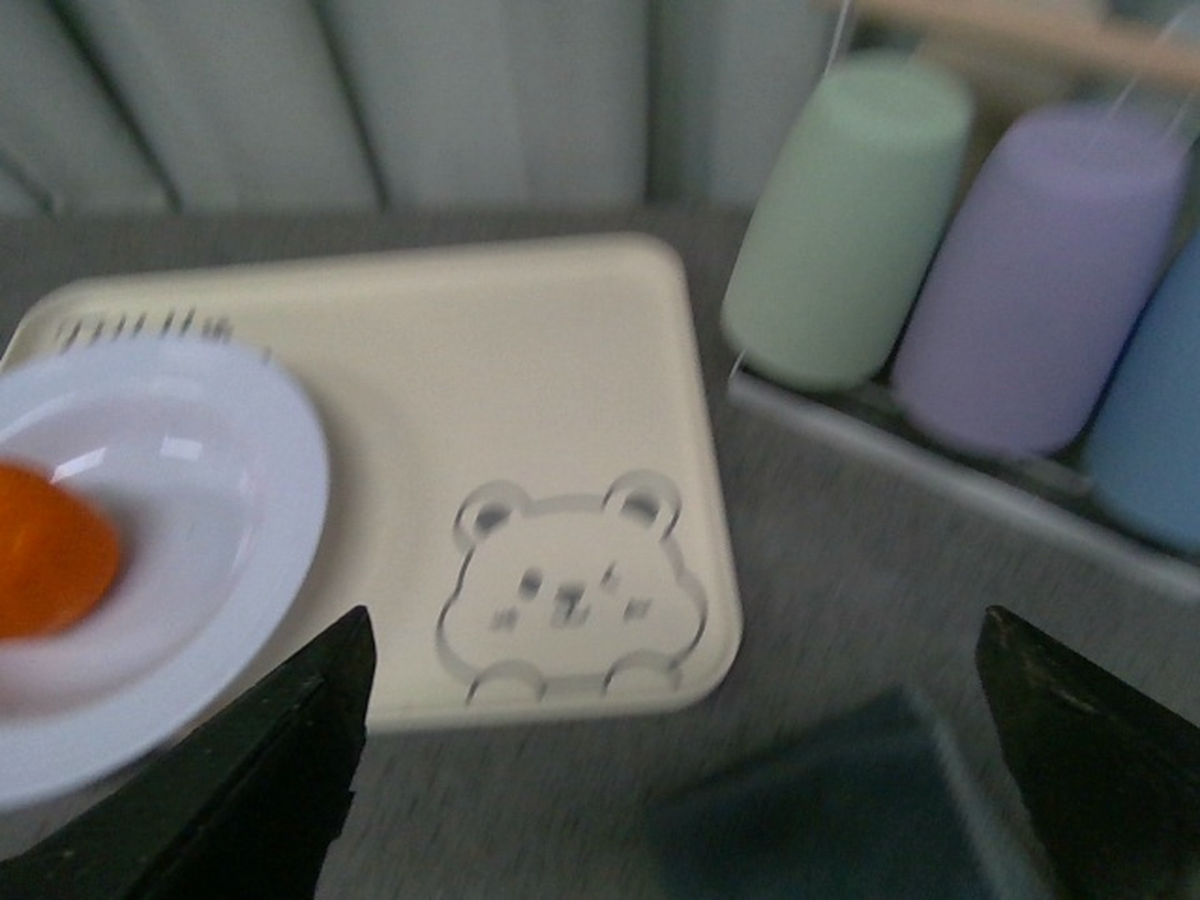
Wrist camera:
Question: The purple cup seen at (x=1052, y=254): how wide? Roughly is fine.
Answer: 7cm

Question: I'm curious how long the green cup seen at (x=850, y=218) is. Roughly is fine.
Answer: 13cm

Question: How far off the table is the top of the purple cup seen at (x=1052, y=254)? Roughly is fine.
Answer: 16cm

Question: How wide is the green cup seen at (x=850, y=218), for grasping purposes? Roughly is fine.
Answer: 7cm

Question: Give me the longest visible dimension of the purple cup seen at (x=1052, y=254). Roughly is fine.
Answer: 13cm

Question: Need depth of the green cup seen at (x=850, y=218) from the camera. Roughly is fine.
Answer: 26cm

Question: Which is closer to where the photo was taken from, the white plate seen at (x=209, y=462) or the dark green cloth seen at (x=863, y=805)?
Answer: the dark green cloth

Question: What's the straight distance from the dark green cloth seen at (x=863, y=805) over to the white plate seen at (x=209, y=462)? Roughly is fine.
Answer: 34cm

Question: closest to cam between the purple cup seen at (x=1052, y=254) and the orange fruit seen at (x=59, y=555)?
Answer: the purple cup

